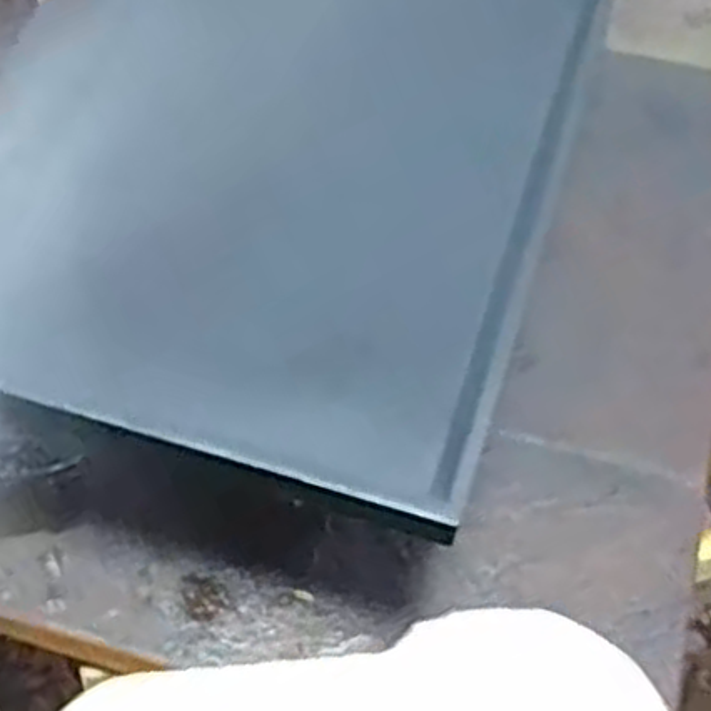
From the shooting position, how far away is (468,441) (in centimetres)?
46.9

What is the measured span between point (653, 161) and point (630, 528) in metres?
0.271

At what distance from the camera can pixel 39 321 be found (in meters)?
0.497

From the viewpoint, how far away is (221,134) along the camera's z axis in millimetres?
571

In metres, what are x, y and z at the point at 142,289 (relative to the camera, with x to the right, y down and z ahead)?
(-0.094, -0.029, 0.518)

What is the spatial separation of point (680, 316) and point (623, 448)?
0.095 meters

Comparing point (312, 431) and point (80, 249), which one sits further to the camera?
point (80, 249)

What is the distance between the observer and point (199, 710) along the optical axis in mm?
257

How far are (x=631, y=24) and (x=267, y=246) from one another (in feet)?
1.899

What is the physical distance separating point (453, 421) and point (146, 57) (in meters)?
0.263

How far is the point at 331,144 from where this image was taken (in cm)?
56.6

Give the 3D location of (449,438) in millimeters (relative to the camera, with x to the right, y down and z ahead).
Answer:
(37, 33, 467)

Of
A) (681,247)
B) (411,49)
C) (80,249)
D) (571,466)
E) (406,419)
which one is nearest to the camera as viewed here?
(406,419)

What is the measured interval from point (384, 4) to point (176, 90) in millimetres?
116

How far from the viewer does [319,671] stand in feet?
0.818

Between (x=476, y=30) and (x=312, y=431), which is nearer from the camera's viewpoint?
(x=312, y=431)

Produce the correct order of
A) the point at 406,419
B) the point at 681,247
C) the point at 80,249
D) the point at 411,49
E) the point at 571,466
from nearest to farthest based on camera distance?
the point at 406,419 → the point at 80,249 → the point at 411,49 → the point at 571,466 → the point at 681,247

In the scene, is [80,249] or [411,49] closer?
[80,249]

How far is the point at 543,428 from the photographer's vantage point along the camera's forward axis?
71.0cm

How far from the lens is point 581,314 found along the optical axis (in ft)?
2.467

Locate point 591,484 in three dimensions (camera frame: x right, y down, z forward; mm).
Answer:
(133, 74, 679)

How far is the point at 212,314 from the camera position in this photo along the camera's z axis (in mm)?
512

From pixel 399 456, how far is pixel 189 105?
0.738 feet
